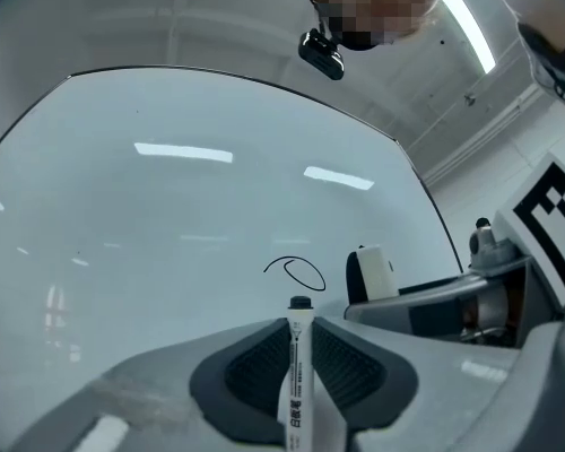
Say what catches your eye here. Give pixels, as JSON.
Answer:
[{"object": "white marker", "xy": [297, 390]}]

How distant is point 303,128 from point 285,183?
0.567 feet

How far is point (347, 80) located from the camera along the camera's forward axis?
5.336 feet

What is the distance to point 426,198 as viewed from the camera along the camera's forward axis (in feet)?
1.415

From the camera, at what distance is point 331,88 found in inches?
70.40

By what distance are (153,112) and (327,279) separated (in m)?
0.360

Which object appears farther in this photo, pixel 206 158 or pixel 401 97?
pixel 401 97

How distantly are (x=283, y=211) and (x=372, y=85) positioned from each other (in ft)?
8.056

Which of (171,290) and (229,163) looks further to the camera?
(229,163)

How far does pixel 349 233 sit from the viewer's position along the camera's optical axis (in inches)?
9.51

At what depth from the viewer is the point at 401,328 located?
0.250 ft

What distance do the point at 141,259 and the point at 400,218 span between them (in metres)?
0.425

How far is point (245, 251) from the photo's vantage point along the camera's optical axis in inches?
6.94

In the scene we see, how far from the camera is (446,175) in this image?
2059 mm

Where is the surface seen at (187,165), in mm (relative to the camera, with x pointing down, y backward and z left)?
(-76, -195, 121)

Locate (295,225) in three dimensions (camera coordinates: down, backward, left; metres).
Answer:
(-0.001, -0.213, -0.016)

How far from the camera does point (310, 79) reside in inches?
68.45

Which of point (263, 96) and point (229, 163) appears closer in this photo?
point (229, 163)
